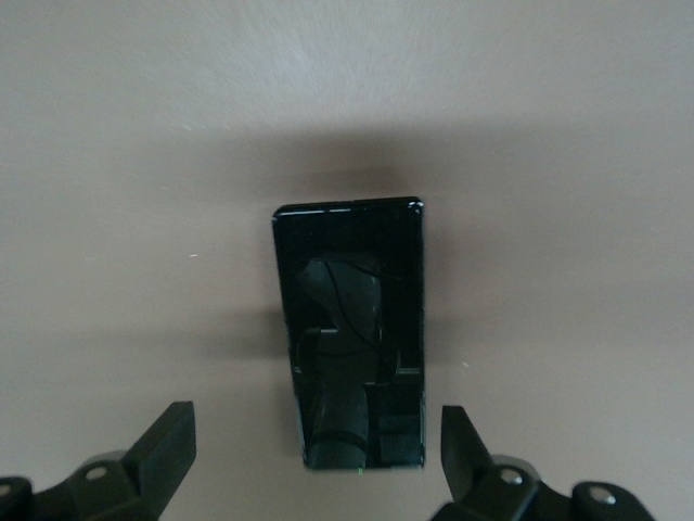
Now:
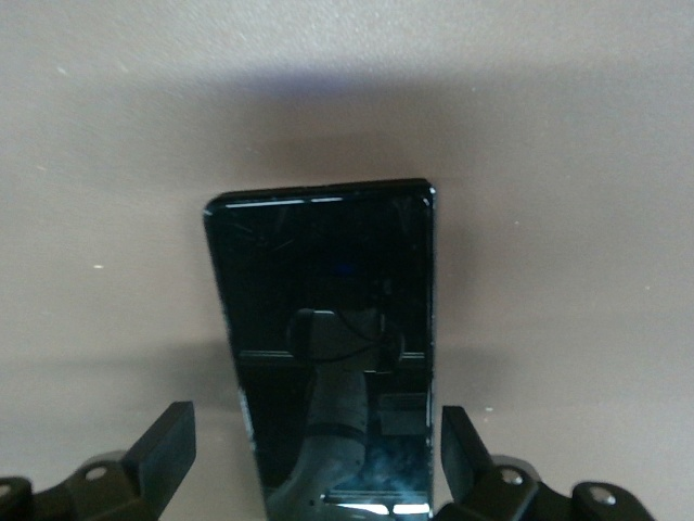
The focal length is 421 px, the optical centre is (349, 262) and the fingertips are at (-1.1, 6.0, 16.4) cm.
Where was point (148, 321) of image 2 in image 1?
[223, 295]
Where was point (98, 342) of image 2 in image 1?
[185, 311]
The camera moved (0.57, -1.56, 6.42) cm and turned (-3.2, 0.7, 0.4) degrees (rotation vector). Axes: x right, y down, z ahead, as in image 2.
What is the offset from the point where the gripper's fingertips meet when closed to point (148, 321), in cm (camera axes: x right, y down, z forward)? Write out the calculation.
Match in image 1: (223, 295)
Lens distortion: small
Without the rotation = (223, 295) rotated by (3.2, -0.7, -0.4) degrees = (218, 272)
Shift in x = 218 - 148 = 70 px
Pixels from centre = 218 - 349 = -131 px
Depth = (focal length · move right - pixels from centre · move ahead) / shift = (421 · 0.57 - (-131) · 6.42) / 70 = (239.97 - (-841.02)) / 70 = 1080.99 / 70 = 15.4 cm
Right of the camera = (x - centre x) · depth / focal length = (148 - 349) · 15.4 / 421 = -7.4 cm
Down from the camera = (y - centre y) · depth / focal length = (321 - 262) · 15.4 / 421 = 2.2 cm
Offset = (right, down, depth) - fingertips = (-7.4, 2.2, 15.4) - (-1.1, 6.0, 16.4) = (-6.3, -3.8, -1.0) cm
Between the fingers? no
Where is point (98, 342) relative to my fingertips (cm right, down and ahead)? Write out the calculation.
Match in image 1: (185, 311)
Lens distortion: small
Without the rotation = (185, 311) rotated by (3.2, -0.7, -0.4) degrees = (180, 289)
Shift in x = 180 - 98 = 82 px
Pixels from centre = 180 - 349 = -169 px
Depth = (focal length · move right - pixels from centre · move ahead) / shift = (421 · 0.57 - (-169) · 6.42) / 82 = (239.97 - (-1084.98)) / 82 = 1324.95 / 82 = 16.2 cm
Right of the camera = (x - centre x) · depth / focal length = (98 - 349) · 16.2 / 421 = -9.7 cm
Down from the camera = (y - centre y) · depth / focal length = (342 - 262) · 16.2 / 421 = 3.1 cm
Offset = (right, down, depth) - fingertips = (-9.7, 3.1, 16.2) - (-1.1, 6.0, 16.4) = (-8.6, -2.9, -0.2) cm
Between the fingers? no
